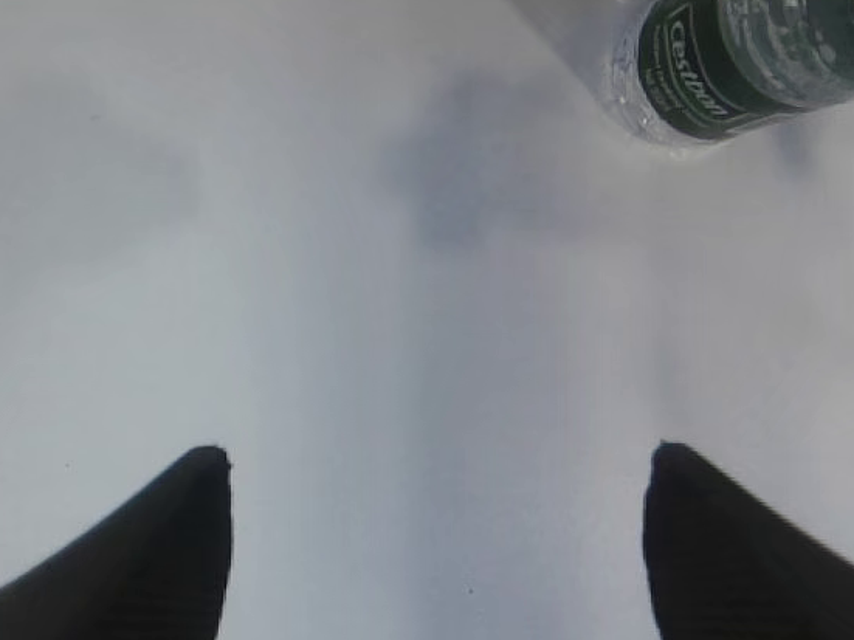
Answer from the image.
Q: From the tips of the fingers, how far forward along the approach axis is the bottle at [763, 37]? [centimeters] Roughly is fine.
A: 13 centimeters
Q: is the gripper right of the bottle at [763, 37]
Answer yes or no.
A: no
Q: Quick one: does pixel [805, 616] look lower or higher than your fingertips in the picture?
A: lower
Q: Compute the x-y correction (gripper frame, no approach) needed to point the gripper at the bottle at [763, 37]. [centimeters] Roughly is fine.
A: right by 9 centimeters, up by 6 centimeters
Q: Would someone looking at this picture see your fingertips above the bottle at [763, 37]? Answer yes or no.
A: no
